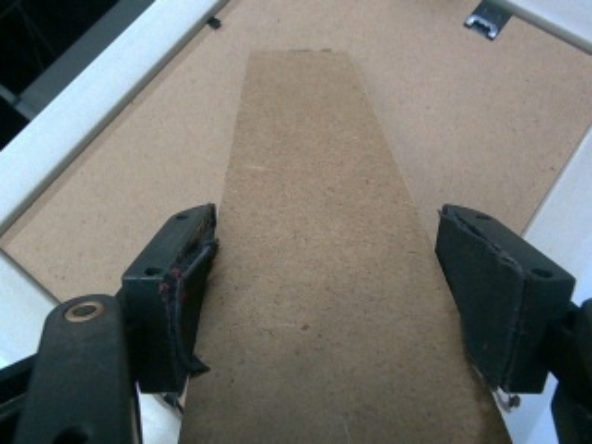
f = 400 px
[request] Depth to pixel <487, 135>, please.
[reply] 0.167 m.
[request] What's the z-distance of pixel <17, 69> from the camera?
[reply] 1.402 m.
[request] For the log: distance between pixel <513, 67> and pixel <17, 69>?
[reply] 1.703 m.
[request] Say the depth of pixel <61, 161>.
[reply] 0.168 m.
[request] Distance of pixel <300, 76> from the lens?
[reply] 0.141 m.
